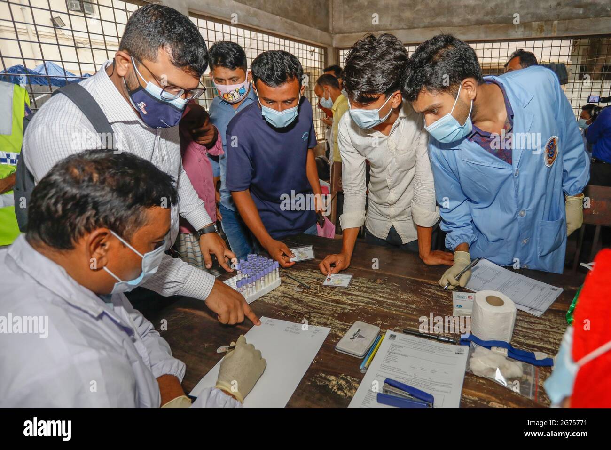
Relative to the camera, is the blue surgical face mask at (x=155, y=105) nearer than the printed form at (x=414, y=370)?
No

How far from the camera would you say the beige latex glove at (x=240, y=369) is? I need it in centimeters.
Approximately 69 centimeters

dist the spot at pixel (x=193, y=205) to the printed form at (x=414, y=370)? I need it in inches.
Approximately 32 inches

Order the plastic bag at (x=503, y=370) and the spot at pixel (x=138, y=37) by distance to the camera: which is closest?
The plastic bag at (x=503, y=370)

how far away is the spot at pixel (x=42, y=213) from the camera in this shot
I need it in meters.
Approximately 0.58 meters

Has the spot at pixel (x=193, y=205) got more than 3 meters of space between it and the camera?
No

